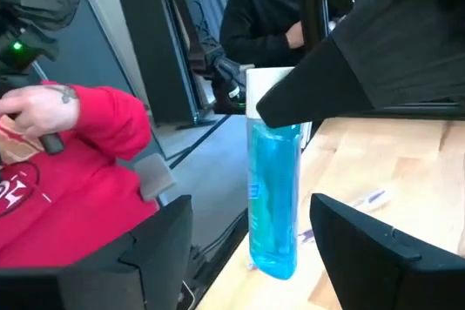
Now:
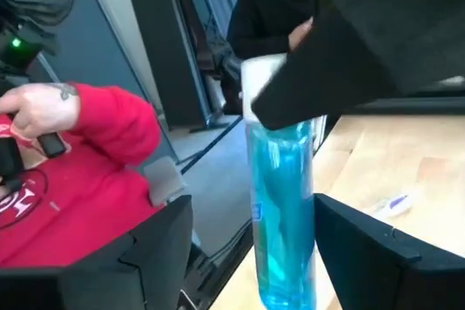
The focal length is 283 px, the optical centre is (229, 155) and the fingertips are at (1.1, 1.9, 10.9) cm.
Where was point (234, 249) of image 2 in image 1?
[226, 242]
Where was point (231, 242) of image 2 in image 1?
[223, 235]
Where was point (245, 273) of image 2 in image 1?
[238, 263]
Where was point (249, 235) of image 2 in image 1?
[241, 227]
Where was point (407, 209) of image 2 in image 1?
[385, 203]
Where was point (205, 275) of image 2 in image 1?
[200, 265]
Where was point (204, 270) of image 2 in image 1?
[199, 260]
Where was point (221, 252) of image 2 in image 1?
[214, 244]
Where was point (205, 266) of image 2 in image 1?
[201, 257]
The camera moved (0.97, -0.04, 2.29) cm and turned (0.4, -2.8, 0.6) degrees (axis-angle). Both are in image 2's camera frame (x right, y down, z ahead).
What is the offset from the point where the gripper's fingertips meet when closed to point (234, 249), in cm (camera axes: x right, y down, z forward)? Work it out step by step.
Same point in image 1: (226, 242)
Lens distortion: small
With the camera's turn undone = (226, 242) rotated by (-0.4, 2.8, -0.6) degrees = (241, 244)
Shift in x = 241 - 234 = 7 px, too small to triangulate
Depth: about 32.7 cm
Right of the camera = (x - centre x) * depth / focal length = (234 - 229) * 32.7 / 283 = 0.6 cm
Down from the camera = (y - centre y) * depth / focal length = (249 - 155) * 32.7 / 283 = 10.9 cm
Offset = (right, down, depth) - fingertips = (0.6, 10.9, 32.7) - (1.1, 1.9, 10.9) = (-0.5, 9.0, 21.8) cm
Is that point where the fingertips would close? no
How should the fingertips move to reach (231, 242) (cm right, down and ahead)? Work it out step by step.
Same point in image 1: (223, 235)
Lens distortion: small
With the camera's turn undone = (223, 235) rotated by (-0.4, 2.8, -0.6) degrees = (238, 237)
Shift in x = 238 - 231 = 7 px, too small to triangulate
Depth: about 33.5 cm
Right of the camera = (x - centre x) * depth / focal length = (231 - 229) * 33.5 / 283 = 0.2 cm
Down from the camera = (y - centre y) * depth / focal length = (242 - 155) * 33.5 / 283 = 10.3 cm
Offset = (right, down, depth) - fingertips = (0.2, 10.3, 33.5) - (1.1, 1.9, 10.9) = (-0.9, 8.4, 22.6) cm
Is that point where the fingertips would close? no
